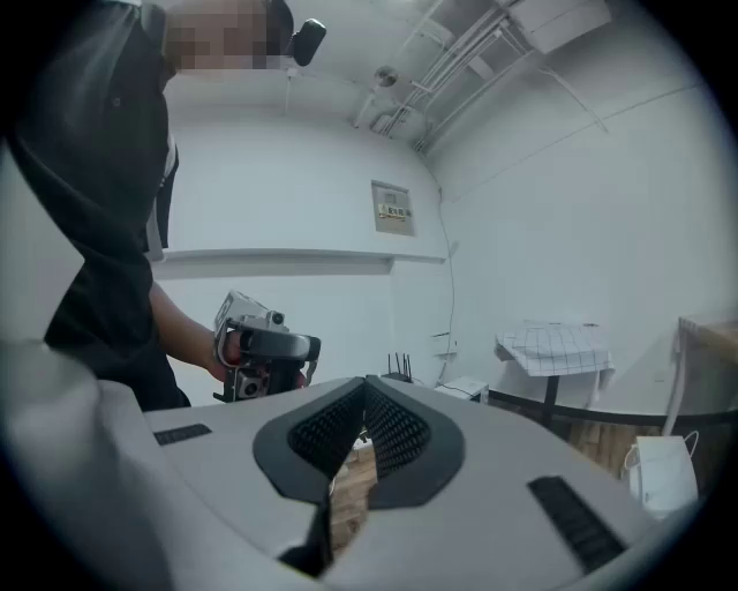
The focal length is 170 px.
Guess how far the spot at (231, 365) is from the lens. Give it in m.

Approximately 0.169 m

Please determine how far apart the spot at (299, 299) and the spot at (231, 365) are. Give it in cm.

Approximately 115.4 cm

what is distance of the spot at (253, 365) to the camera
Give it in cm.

Approximately 18.7 cm

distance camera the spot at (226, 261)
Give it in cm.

Approximately 105.1 cm

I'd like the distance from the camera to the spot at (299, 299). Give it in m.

Approximately 1.260 m

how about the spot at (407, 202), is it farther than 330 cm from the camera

Nope

